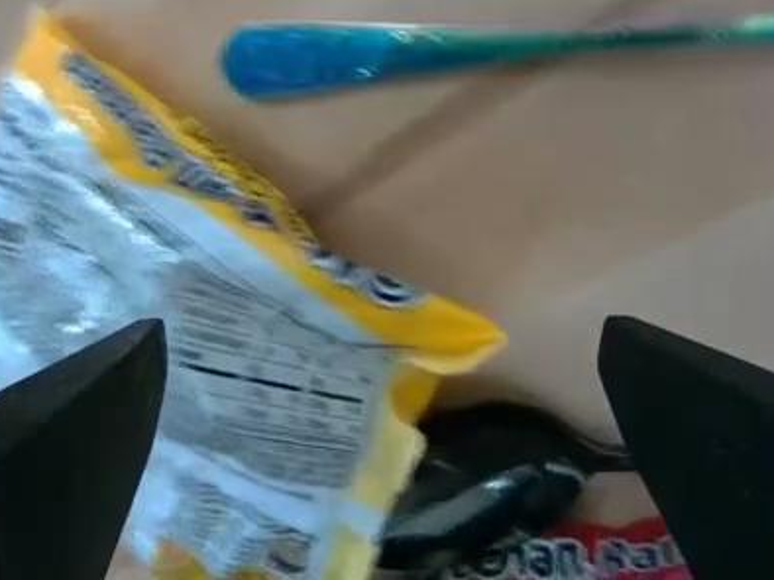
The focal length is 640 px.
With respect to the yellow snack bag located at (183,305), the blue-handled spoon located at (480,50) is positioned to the right in the frame.
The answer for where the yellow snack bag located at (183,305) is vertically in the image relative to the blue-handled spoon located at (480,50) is down.
